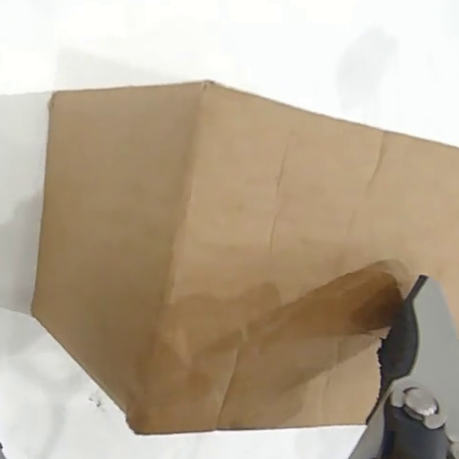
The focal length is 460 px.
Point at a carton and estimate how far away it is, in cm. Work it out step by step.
Position in the image: (247, 281)
Opposite edges: (255, 427), (284, 105)
Span in pixels = sqrt((284 - 255)**2 + (427 - 105)**2) = 323 px
Real span ~ 8.1 cm
Distance = focal length * real span / span in pixels = 460 * 8.1 / 323 = 11.5 cm
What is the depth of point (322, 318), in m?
0.120
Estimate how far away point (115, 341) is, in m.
0.116
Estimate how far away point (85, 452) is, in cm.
20.6
